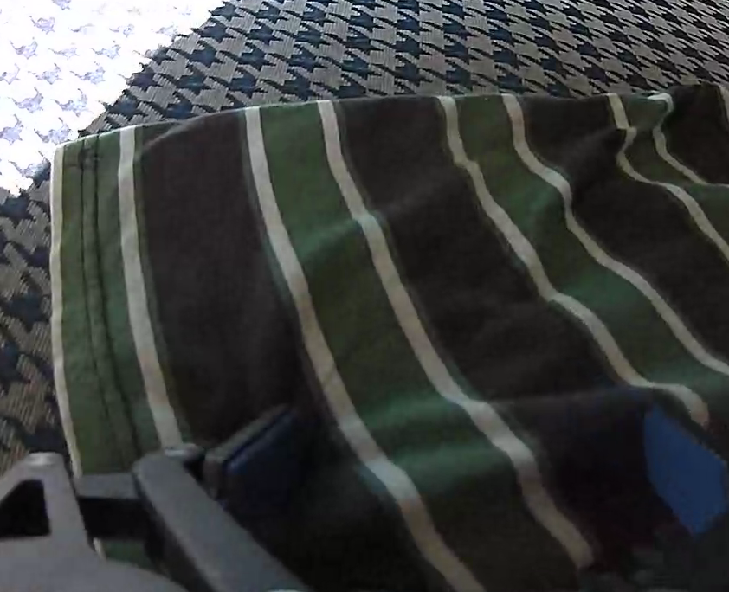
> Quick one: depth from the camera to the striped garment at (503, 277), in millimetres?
about 202 millimetres
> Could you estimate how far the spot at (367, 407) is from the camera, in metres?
about 0.170 metres
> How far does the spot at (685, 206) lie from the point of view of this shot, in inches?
about 8.9 inches
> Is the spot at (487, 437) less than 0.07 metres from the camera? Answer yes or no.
no
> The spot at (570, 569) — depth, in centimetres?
about 14.1 centimetres
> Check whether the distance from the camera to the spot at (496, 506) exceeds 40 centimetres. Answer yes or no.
no
